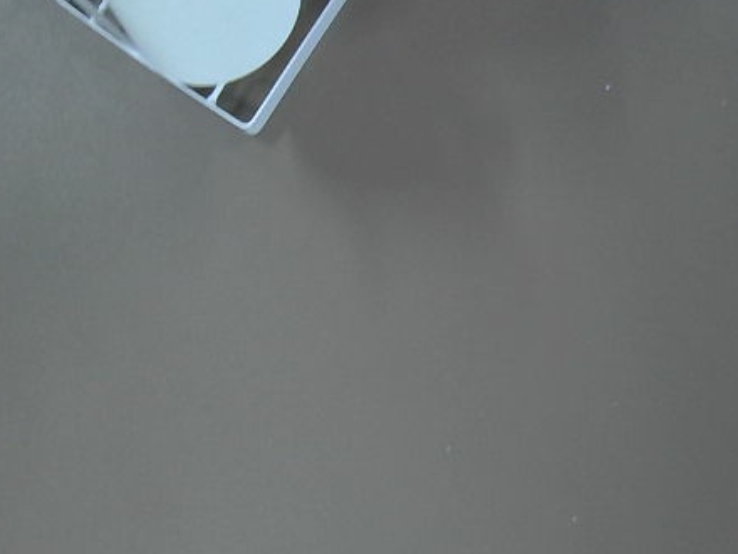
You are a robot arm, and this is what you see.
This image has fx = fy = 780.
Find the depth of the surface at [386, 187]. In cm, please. The depth is 41.4 centimetres.
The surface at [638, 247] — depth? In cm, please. 39.2 centimetres.
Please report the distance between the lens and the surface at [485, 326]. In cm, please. About 40.0 centimetres from the camera.
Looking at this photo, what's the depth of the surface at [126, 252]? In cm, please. 43.2 centimetres, roughly.
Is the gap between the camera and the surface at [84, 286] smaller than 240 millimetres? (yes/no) No
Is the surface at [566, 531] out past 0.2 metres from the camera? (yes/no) Yes
